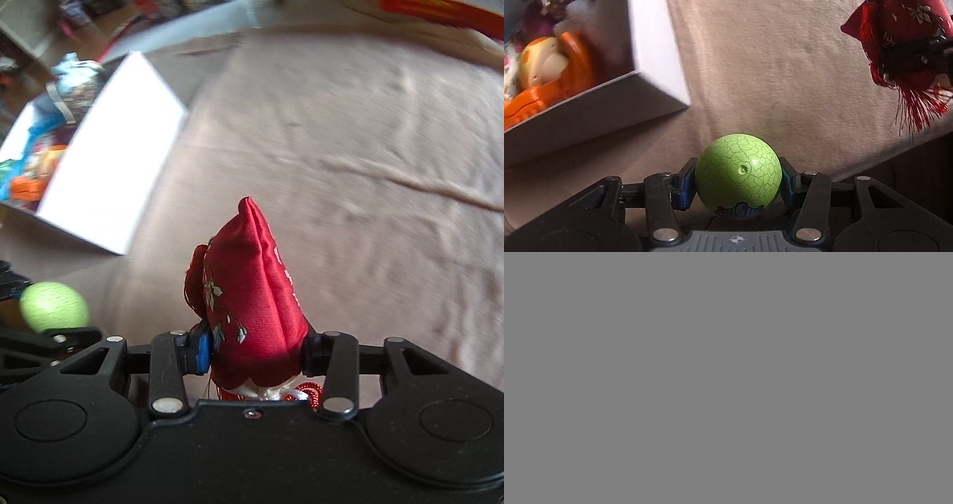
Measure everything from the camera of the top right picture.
what is distance of the green ball at (738, 177) to the camera
Report lengths in m. Format: JSON -> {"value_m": 0.102}
I need the width of the green ball at (738, 177). Report lengths in m. Format: JSON -> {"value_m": 0.040}
